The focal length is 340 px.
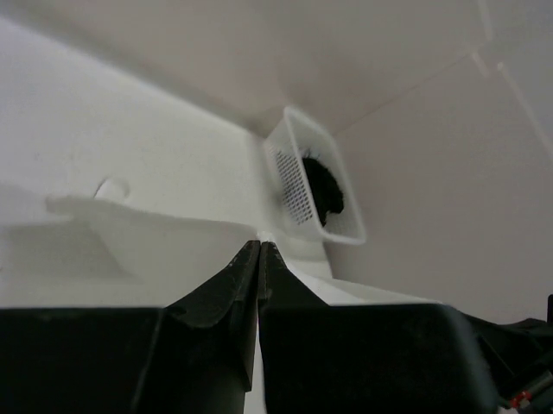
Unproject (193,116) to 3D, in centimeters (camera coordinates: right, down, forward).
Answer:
(-16.1, -19.9, 70.5)

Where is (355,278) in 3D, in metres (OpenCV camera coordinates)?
(0.230, 0.179, 0.907)

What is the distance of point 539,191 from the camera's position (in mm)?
675

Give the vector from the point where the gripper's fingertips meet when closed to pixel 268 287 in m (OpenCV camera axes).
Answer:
(0.004, 0.004, -0.058)

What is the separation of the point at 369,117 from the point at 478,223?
1.310ft

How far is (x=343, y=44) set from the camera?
0.69 meters

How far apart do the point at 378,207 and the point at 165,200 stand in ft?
1.89

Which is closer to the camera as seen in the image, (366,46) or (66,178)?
(66,178)

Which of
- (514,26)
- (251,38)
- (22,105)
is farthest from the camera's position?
(514,26)

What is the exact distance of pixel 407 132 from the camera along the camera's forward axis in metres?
0.87

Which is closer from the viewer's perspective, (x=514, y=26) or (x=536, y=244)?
(x=536, y=244)

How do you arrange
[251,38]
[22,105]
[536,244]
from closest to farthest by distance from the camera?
[22,105] < [251,38] < [536,244]

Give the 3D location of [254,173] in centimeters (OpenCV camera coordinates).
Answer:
(-3.7, -9.0, 79.8)

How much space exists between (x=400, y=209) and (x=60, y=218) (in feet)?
2.44

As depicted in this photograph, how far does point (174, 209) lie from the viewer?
56.9 cm

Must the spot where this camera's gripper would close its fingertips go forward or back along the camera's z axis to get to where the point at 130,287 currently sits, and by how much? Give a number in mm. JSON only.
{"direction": "forward", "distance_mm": 305}

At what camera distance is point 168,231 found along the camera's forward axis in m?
0.54

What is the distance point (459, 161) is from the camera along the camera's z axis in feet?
2.57

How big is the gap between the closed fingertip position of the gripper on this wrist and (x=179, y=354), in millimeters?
112

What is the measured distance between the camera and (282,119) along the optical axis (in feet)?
2.70

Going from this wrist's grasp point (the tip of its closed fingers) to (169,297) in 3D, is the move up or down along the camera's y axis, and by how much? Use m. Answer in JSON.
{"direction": "down", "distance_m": 0.111}

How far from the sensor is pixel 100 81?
554 mm

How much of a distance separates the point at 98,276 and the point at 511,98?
872 mm

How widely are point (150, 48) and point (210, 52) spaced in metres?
0.11

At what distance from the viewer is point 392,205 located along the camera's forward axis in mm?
875

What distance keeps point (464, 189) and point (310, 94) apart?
0.42 meters
